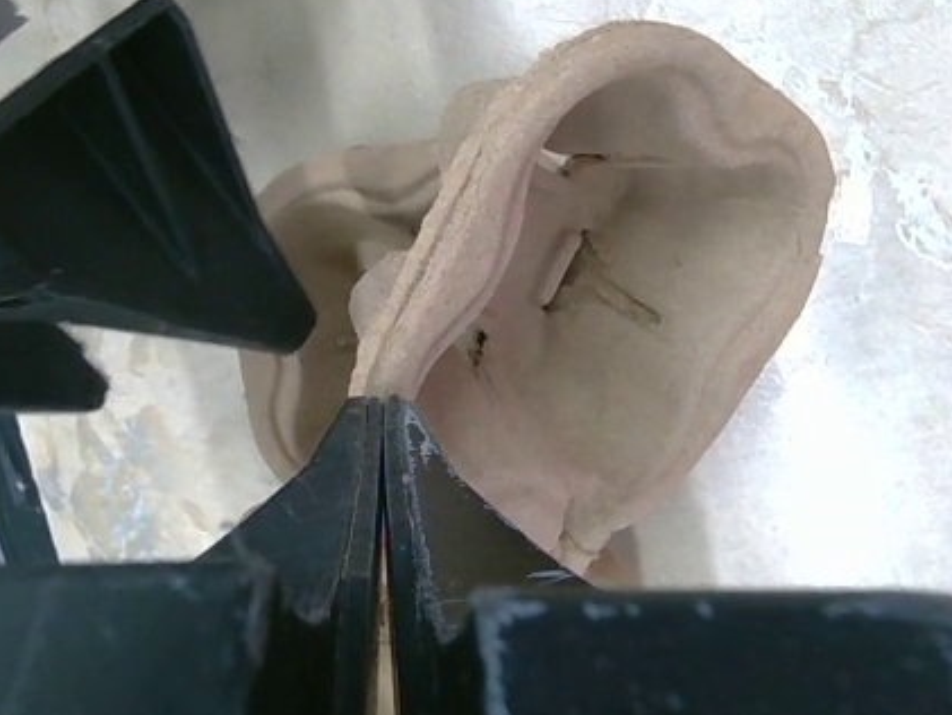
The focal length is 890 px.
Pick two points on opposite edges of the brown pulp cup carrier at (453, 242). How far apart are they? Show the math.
Actual span ~ 13.3 cm
Endpoints: (275, 181), (774, 352)
Apparent span = sqrt((774 - 275)**2 + (352 - 181)**2) = 527 px
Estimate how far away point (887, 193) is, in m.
0.255
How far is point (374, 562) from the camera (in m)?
0.085
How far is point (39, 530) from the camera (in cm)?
36.1
